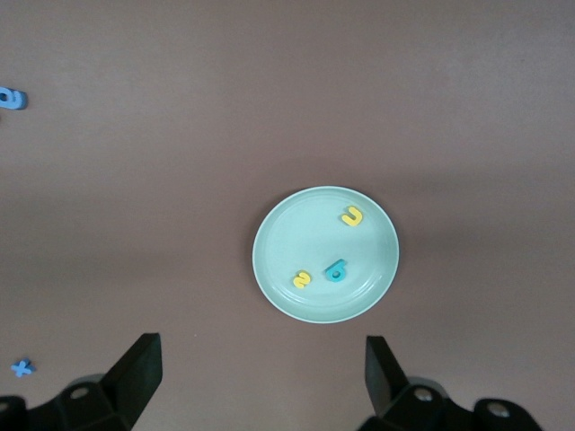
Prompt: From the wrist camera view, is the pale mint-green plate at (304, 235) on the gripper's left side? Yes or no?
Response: No.

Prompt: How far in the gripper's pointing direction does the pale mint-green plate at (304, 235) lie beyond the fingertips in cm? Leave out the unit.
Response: 32.0

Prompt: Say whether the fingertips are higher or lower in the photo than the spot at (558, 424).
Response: Higher.

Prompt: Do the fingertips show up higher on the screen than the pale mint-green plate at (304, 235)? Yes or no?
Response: No.

